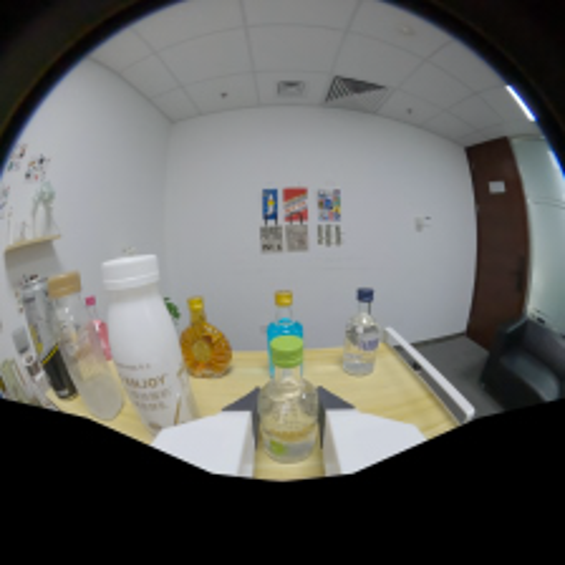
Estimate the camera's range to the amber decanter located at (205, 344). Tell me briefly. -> 22.4 cm, roughly.
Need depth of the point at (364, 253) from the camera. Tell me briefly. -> The point at (364, 253) sits about 191.7 cm away.
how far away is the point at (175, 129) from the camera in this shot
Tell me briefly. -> 161.6 cm, roughly.
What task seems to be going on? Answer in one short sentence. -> The gripper seems to be picking up or placing a green-capped bottle.
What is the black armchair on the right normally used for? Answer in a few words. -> Sitting on
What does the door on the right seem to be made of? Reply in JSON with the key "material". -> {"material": "wood"}
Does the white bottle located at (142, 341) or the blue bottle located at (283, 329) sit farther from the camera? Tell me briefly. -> The blue bottle, I'd say.
